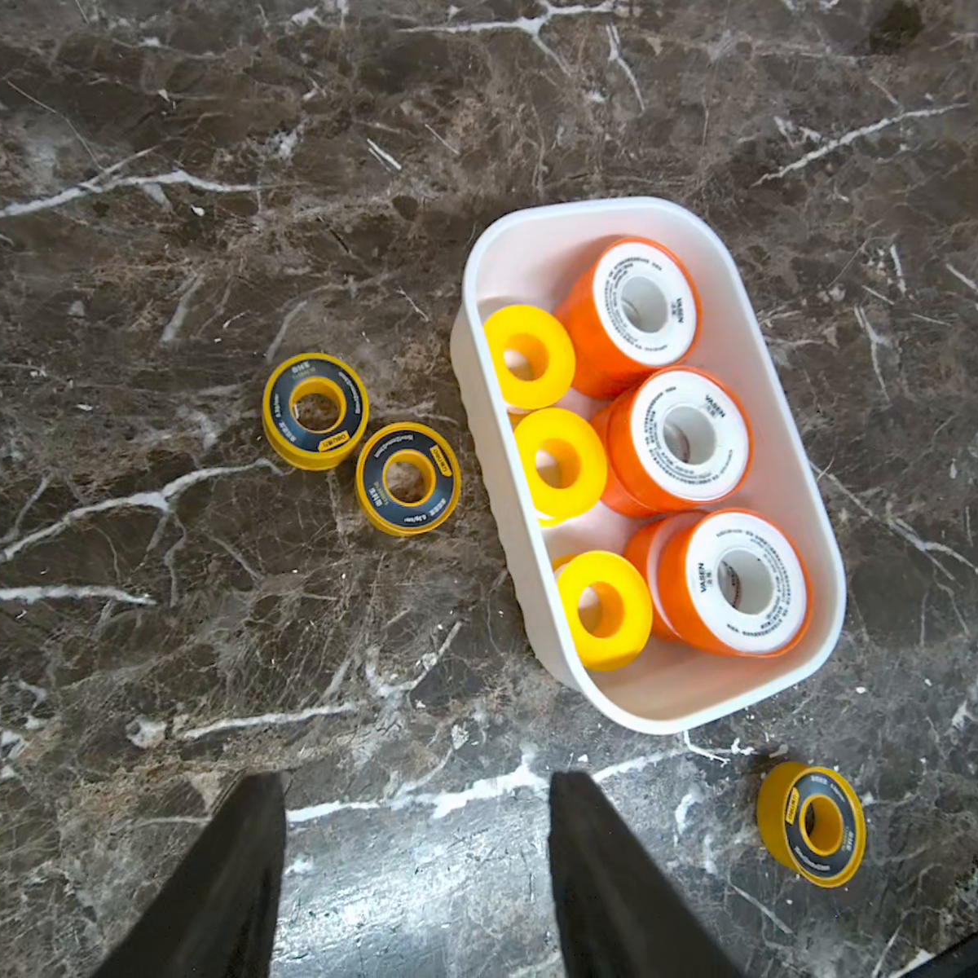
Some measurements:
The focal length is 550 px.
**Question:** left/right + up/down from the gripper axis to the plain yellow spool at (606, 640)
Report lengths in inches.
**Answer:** right 4.0 inches, down 4.2 inches

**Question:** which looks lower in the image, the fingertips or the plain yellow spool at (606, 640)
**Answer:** the fingertips

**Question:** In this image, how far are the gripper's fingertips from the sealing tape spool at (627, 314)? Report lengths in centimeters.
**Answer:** around 29.1 centimeters

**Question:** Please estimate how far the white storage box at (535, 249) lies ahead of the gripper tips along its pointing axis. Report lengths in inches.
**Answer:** around 10.5 inches

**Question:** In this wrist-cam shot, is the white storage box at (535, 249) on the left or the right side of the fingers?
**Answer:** right

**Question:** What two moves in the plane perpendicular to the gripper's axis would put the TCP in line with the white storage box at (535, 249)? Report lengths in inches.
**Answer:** right 2.7 inches, up 2.4 inches

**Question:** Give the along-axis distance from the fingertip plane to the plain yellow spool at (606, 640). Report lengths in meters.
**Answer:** around 0.159 meters

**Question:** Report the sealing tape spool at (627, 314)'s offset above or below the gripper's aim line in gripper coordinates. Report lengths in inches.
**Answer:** up 1.1 inches

